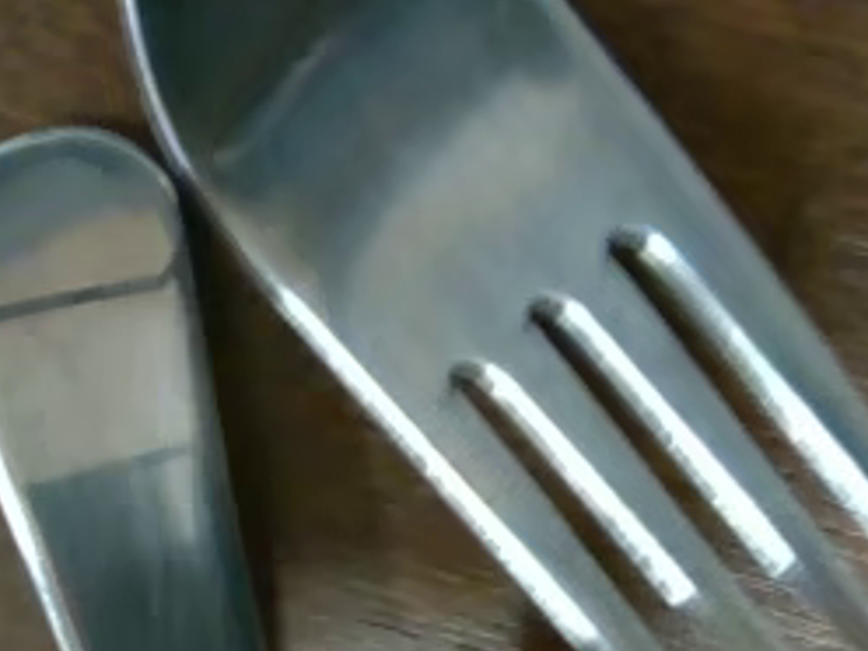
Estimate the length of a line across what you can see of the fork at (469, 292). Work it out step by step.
Physical size ≈ 2.7 cm
Endpoints: (350, 387), (666, 138)
Size in pixels = √((666 - 350)² + (387 - 138)²) = 402 px
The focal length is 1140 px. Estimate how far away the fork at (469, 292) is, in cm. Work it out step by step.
Distance from the camera = focal length × physical size / size in pixels = 1140 × 2.7 / 402 = 7.7 cm
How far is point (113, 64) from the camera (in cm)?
7.8
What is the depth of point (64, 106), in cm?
8.0
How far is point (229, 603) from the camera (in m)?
0.088
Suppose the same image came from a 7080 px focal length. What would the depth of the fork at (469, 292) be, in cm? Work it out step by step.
Distance from the camera = focal length × physical size / size in pixels = 7080 × 2.7 / 402 = 47.6 cm
